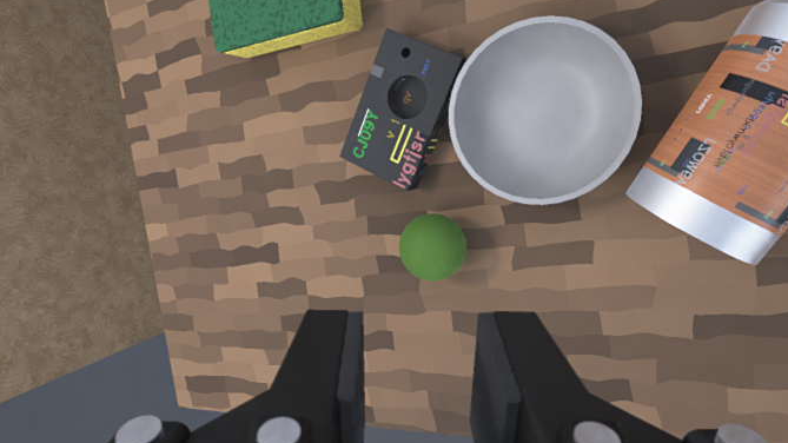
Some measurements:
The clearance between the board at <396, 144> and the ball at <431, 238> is 0.7 inches.
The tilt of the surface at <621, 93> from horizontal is 56°.
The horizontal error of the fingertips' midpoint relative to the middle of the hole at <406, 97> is 4.1 inches.
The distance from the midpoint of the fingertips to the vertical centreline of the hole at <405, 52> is 4.8 inches.
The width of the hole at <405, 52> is 0.2 inches.
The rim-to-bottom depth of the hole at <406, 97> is 0.4 inches.
